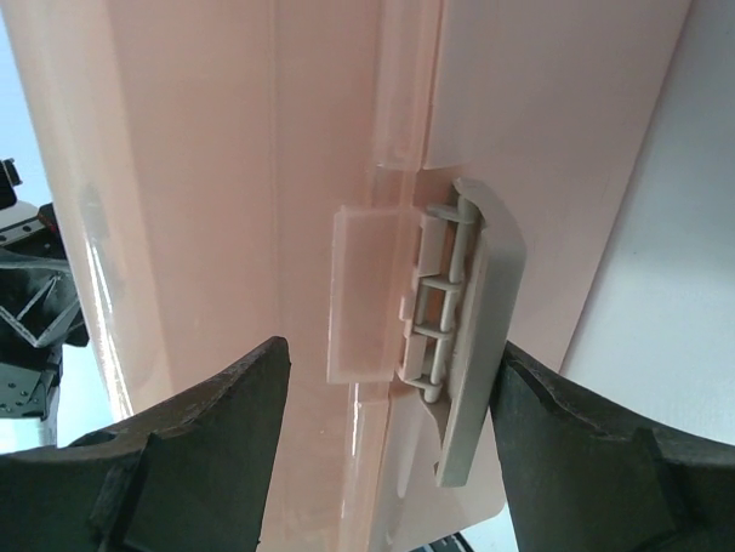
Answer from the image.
Is the grey latch @ <476, 328> to the gripper's left or to its right?
right
Quick one: depth of the grey latch @ <476, 328> (cm)? Number only.
12.4
